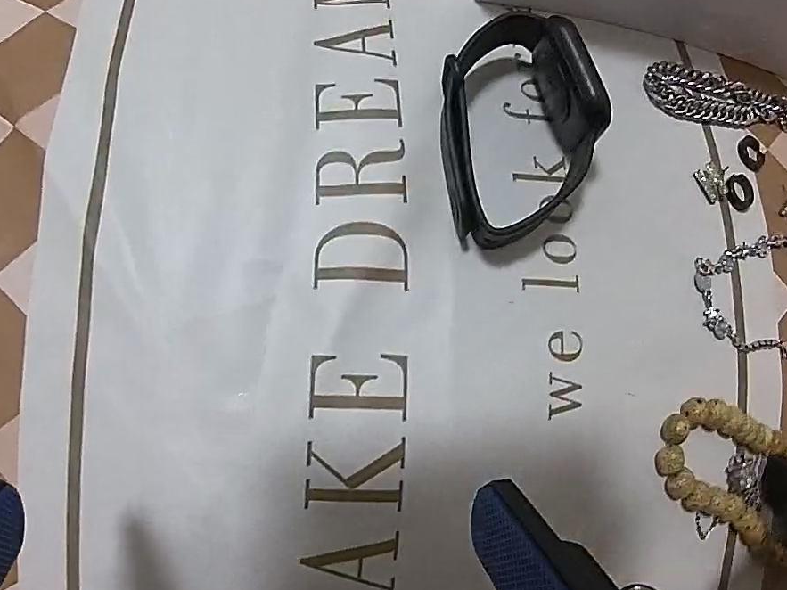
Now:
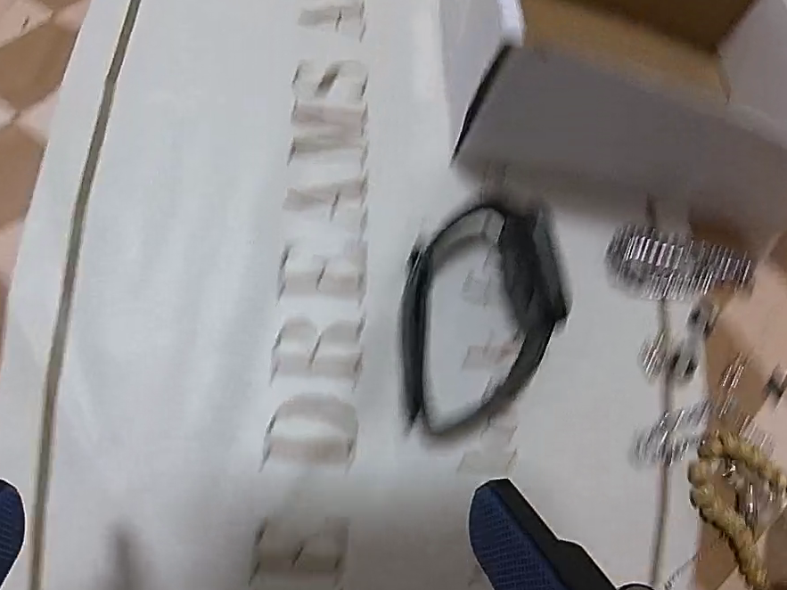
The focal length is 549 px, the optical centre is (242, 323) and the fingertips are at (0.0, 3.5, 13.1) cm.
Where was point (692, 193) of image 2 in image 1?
[719, 36]
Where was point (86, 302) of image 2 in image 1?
[122, 161]
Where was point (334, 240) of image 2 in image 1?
[365, 79]
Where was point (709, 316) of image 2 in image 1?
[756, 153]
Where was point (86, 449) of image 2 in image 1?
[126, 300]
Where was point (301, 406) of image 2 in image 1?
[348, 231]
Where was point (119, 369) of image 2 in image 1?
[158, 217]
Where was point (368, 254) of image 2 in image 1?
[401, 88]
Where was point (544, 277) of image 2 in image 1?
[579, 77]
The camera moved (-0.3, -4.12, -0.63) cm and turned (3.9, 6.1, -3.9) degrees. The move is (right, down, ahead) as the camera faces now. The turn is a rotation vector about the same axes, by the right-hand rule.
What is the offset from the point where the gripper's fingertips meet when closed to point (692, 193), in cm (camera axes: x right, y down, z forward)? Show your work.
Match in image 1: (719, 36)
Lens distortion: too large to triangulate
Depth by eye ≈ 16.1 cm
Right of the camera ≈ 18.2 cm
Down from the camera ≈ -5.3 cm
From the fingertips = (right, down, depth) - fingertips = (18.2, -5.3, 16.1) - (0.0, 3.5, 13.1) = (18.2, -8.8, 3.0) cm
Between the fingers? no
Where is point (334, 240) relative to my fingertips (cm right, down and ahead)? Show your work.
Match in image 1: (365, 79)
Lens distortion: too large to triangulate
Depth by eye ≈ 18.4 cm
Right of the camera = (x - centre x) × depth / focal length = (334 - 242) × 18.4 / 549 = 3.1 cm
Down from the camera = (y - centre y) × depth / focal length = (240 - 323) × 18.4 / 549 = -2.8 cm
From the fingertips = (right, down, depth) - fingertips = (3.1, -2.8, 18.4) - (0.0, 3.5, 13.1) = (3.1, -6.3, 5.3) cm
Between the fingers? no
